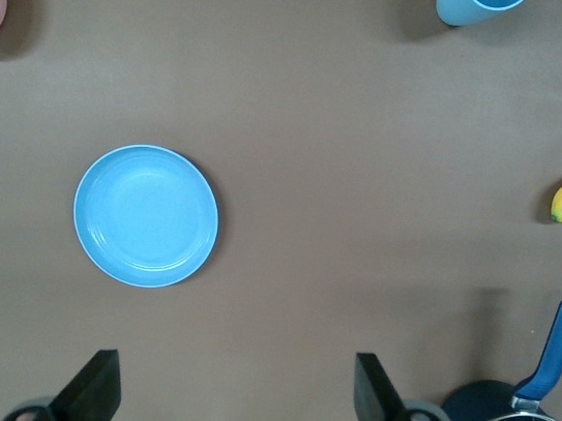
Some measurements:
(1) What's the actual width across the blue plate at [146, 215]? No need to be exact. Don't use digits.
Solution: one hundred ninety-eight millimetres
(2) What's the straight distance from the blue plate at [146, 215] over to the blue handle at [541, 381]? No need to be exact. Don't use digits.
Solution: five hundred sixty-nine millimetres
